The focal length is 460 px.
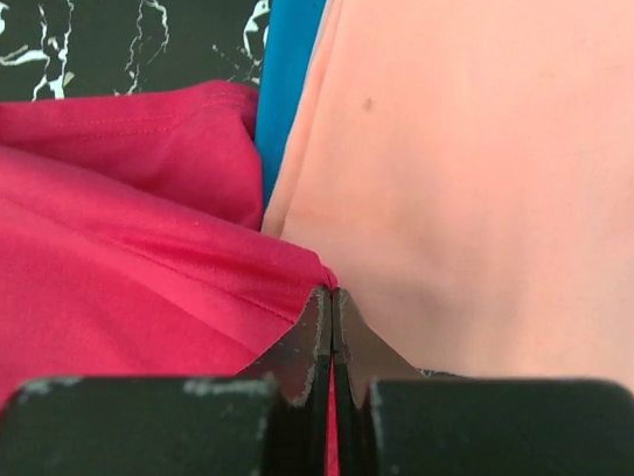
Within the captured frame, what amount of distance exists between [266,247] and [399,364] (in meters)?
0.087

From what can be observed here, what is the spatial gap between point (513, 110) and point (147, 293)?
169mm

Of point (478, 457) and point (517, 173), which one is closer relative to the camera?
point (478, 457)

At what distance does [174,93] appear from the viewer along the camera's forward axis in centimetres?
22.8

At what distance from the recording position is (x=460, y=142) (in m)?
0.183

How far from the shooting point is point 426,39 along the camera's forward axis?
0.614ft

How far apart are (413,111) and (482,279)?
0.238ft

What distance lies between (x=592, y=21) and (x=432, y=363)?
163 mm

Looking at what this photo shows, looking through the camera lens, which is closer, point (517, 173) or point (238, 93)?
point (517, 173)

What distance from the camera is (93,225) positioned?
181 mm

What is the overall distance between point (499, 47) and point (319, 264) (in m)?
0.121

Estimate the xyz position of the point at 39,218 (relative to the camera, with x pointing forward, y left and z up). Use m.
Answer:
(0.189, 0.113, 0.008)

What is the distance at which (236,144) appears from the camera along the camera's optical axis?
0.680ft

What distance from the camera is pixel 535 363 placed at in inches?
6.87

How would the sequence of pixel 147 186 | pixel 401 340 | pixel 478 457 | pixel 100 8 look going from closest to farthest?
pixel 478 457, pixel 401 340, pixel 147 186, pixel 100 8

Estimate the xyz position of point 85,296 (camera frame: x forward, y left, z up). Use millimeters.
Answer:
(191, 95, -24)

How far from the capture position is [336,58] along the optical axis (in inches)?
7.23

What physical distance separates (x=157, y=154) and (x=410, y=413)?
208 millimetres

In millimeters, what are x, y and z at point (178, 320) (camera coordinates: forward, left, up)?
(188, 56, -34)

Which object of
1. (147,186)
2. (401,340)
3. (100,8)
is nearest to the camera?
(401,340)

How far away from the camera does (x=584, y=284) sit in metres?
0.178

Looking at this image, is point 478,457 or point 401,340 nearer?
point 478,457

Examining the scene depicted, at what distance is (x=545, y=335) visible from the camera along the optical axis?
17.5 centimetres
